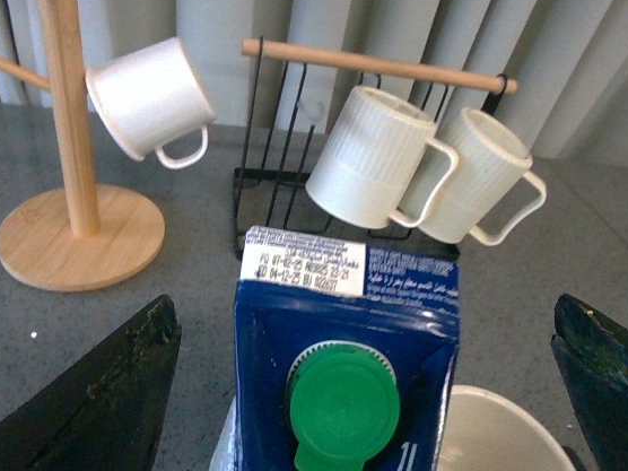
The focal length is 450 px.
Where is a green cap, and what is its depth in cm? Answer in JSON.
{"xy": [342, 404], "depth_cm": 11.8}
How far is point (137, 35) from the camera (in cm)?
50.4
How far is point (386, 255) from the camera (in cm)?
14.3
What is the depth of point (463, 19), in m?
0.536
